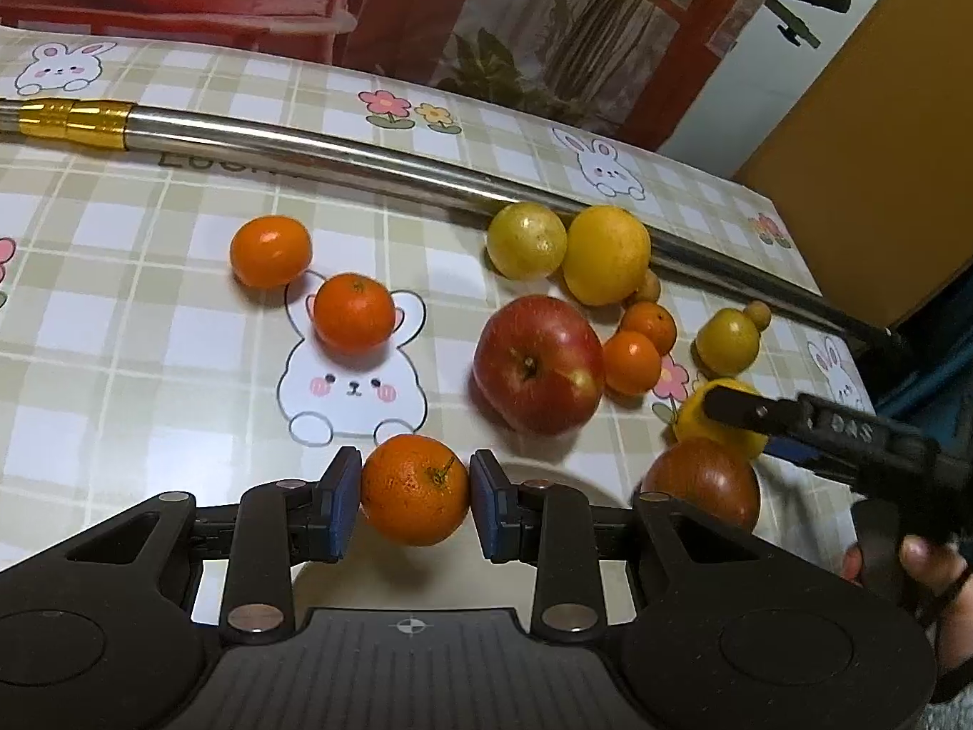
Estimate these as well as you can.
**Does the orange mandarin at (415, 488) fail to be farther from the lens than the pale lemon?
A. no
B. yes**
B. yes

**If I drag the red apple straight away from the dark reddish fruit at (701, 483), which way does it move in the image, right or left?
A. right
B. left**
B. left

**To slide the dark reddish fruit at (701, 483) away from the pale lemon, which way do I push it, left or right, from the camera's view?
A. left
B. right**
B. right

